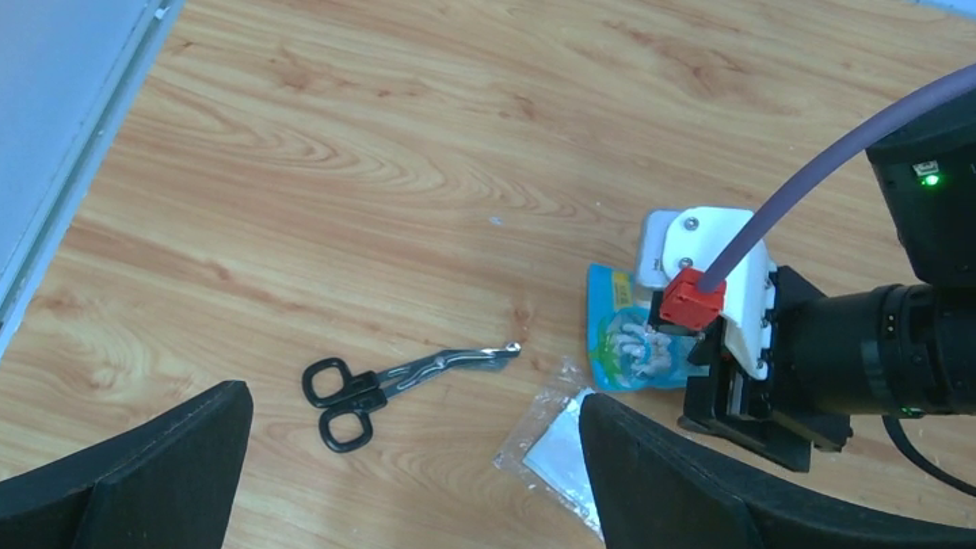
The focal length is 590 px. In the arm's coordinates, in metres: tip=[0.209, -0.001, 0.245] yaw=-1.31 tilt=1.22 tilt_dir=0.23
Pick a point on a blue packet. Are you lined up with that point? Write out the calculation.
Blue packet: pixel (639, 358)
Spot straight below the gripper: (382, 484)
Offset right in the image ≈ 0.168 m
Offset up in the image ≈ 0.083 m
Image right, in the arm's axes = (cos(yaw), sin(yaw)) = (cos(-1.31), sin(-1.31)) = (0.258, -0.966)
Image up, in the arm's axes = (-sin(yaw), cos(yaw)) = (0.966, 0.258)
Move = offset right × image right + offset up × image up = 0.168 × (0.258, -0.966) + 0.083 × (0.966, 0.258) = (0.124, -0.141) m
Target = tip + move = (0.209, -0.001) + (0.124, -0.141) = (0.333, -0.142) m
Length of the move = √(0.124² + (-0.141)²) = 0.188 m
Lined up (within 0.02 m)? 0.188 ≥ 0.02, so no
